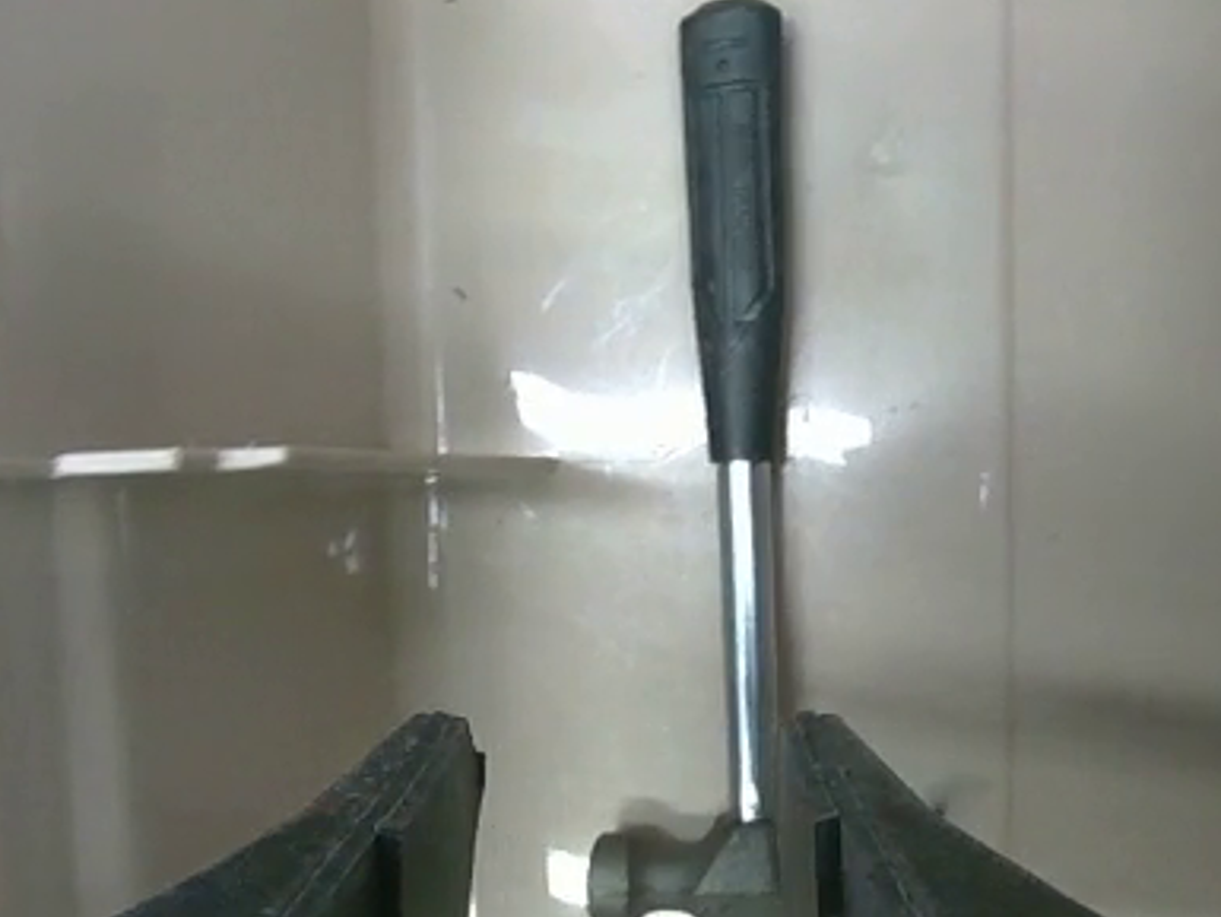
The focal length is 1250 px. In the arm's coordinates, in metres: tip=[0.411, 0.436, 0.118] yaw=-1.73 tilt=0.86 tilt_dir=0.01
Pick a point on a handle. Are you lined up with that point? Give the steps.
Handle: pixel (737, 33)
Where the gripper would land, going straight down: (736, 675)
Error right in the picture ≈ 0.004 m
Error up in the picture ≈ 0.114 m
Picture right, in the arm's axes = (cos(yaw), sin(yaw)) = (cos(-1.73), sin(-1.73)) = (-0.159, -0.987)
Picture up, in the arm's axes = (-sin(yaw), cos(yaw)) = (0.987, -0.159)
Move = error right · picture right + error up · picture up = 0.004 · (-0.159, -0.987) + 0.114 · (0.987, -0.159) = (0.112, -0.022) m
Goal = tip + move = (0.411, 0.436) + (0.112, -0.022) = (0.523, 0.414) m
Length of the move = √(0.112² + (-0.022)²) = 0.114 m
Lined up (within 0.02 m)? 0.114 ≥ 0.02, so no
